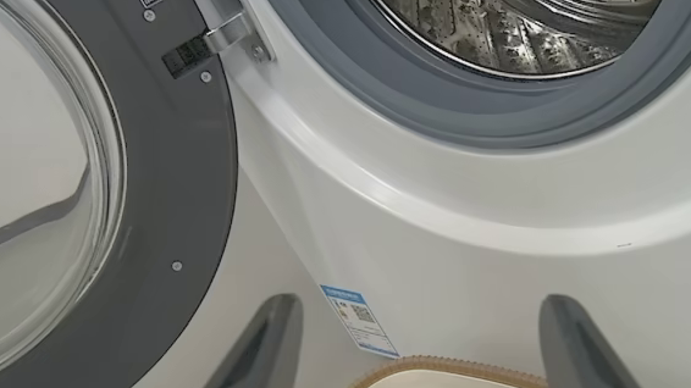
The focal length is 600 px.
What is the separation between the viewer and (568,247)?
38.5 centimetres

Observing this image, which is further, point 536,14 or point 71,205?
point 536,14

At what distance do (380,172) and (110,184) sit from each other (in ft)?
0.64

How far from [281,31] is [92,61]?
12.8 cm

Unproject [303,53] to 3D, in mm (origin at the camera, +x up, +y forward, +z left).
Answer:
(101, 439, 30)

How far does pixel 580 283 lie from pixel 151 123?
317 millimetres

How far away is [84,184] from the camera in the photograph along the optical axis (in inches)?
16.81

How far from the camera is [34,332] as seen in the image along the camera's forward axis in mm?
436

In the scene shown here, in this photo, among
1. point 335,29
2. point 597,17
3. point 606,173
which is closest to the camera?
point 606,173

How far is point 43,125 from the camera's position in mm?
407

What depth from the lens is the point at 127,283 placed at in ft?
1.48

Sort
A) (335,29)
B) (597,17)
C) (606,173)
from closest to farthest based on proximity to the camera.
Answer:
(606,173)
(335,29)
(597,17)

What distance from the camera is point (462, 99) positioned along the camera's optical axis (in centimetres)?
40.6

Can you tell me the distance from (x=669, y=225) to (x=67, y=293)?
404 millimetres

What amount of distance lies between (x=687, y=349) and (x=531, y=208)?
138 mm

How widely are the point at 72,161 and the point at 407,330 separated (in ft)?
1.10

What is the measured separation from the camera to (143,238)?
450 mm

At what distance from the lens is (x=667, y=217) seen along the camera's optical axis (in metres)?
0.33

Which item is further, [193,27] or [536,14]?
[536,14]

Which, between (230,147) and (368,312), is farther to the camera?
(368,312)

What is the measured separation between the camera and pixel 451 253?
457mm

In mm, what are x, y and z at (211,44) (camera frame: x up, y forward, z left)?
(107, 442, 95)

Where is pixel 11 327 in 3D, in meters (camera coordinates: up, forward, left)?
(-0.095, 0.435, 0.235)
